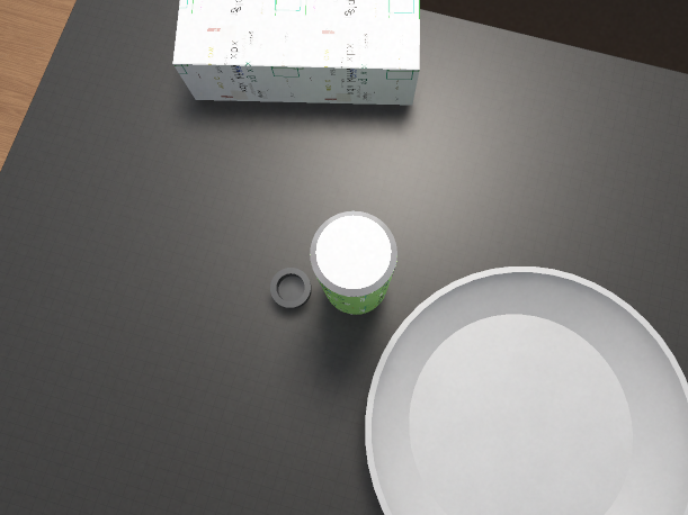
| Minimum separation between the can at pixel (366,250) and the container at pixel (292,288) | 1.0 cm |
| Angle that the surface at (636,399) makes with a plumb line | 51 deg |
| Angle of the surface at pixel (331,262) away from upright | 90 deg |
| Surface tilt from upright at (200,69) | 2 deg |
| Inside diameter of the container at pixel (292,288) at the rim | 2.3 cm |
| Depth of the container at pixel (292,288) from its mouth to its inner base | 1.1 cm |
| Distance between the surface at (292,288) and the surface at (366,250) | 14.4 cm |
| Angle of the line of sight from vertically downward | 11 deg |
